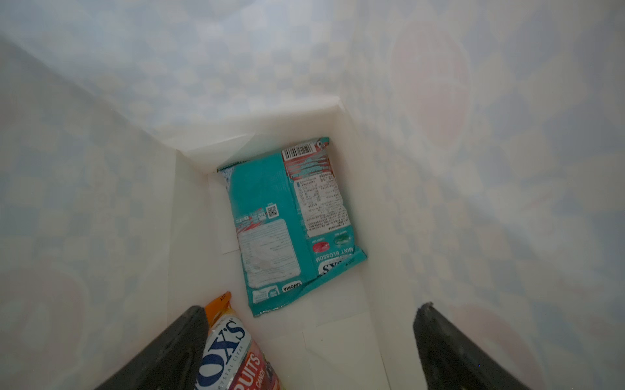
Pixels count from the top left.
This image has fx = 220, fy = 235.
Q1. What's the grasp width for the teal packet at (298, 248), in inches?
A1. Roughly 4.3 in.

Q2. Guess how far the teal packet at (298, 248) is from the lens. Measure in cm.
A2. The teal packet at (298, 248) sits about 20.9 cm away.

